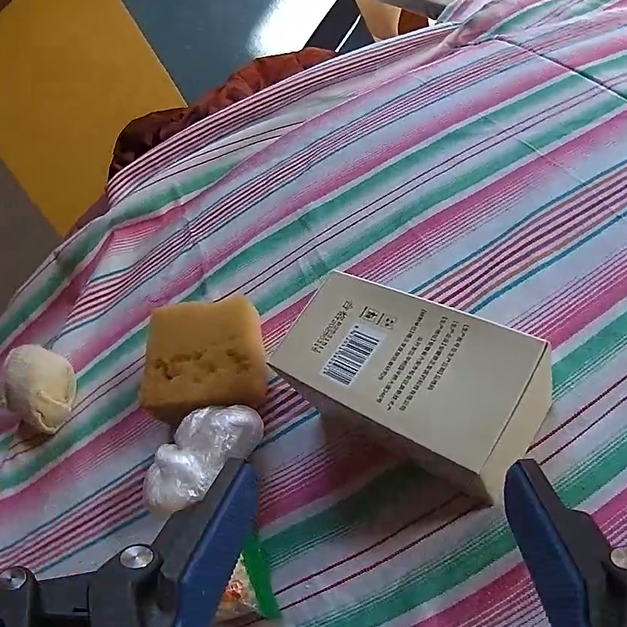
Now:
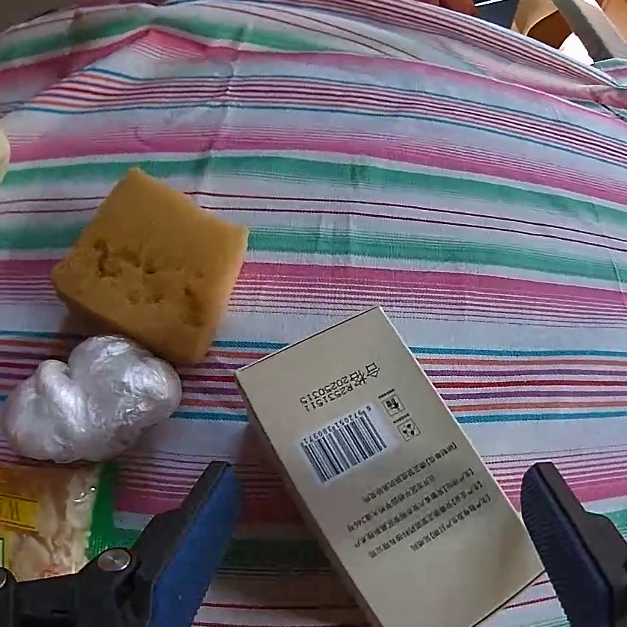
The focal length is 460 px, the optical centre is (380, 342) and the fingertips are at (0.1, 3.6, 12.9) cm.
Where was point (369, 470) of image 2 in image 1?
[375, 359]
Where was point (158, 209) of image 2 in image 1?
[183, 321]
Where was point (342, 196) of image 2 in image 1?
[304, 240]
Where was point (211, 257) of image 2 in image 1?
[233, 323]
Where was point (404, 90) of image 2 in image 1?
[305, 148]
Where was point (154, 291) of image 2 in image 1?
[207, 366]
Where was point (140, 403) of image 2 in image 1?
[230, 431]
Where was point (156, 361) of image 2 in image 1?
[232, 406]
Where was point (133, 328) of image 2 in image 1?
[207, 397]
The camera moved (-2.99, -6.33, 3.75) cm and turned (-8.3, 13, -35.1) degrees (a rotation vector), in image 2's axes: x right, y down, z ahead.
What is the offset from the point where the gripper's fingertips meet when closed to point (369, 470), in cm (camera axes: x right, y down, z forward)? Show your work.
Match in image 1: (375, 359)
Lens distortion: small
Without the rotation = (375, 359) rotated by (8.3, -13, 35.1) degrees = (286, 257)
Shift in y = 257 - 470 = -213 px
Pixels from centre = 257 - 342 = -85 px
Depth = (focal length × move down - pixels from centre × move ahead) / shift = (460 × (-6.33) - (-85) × 3.75) / (-213) = (-2911.8 - (-318.75)) / (-213) = -2593.05 / (-213) = 12.2 cm
Right of the camera = (x - centre x) × depth / focal length = (369 - 380) × 12.2 / 460 = -0.3 cm
Down from the camera = (y - centre y) × depth / focal length = (470 - 342) × 12.2 / 460 = 3.4 cm
From the fingertips = (right, down, depth) - fingertips = (-0.3, 3.4, 12.2) - (0.1, 3.6, 12.9) = (-0.4, -0.2, -0.7) cm
Would the fingertips close on that exact spot? yes
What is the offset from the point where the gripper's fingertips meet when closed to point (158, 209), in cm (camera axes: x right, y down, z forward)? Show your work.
Match in image 1: (183, 321)
Lens distortion: noticeable, but triangulation still works here
Without the rotation = (183, 321) rotated by (8.3, -13, 35.1) degrees = (121, 86)
Shift in y = 86 - 209 = -123 px
Pixels from centre = 86 - 342 = -256 px
Depth = (focal length × move down - pixels from centre × move ahead) / shift = (460 × (-6.33) - (-256) × 3.75) / (-123) = (-2911.8 - (-960)) / (-123) = -1951.8 / (-123) = 15.9 cm
Right of the camera ≈ -8.6 cm
Down from the camera ≈ -5.2 cm
From the fingertips = (right, down, depth) - fingertips = (-8.6, -5.2, 15.9) - (0.1, 3.6, 12.9) = (-8.7, -8.8, 3.0) cm
Would the fingertips close on that exact spot? no
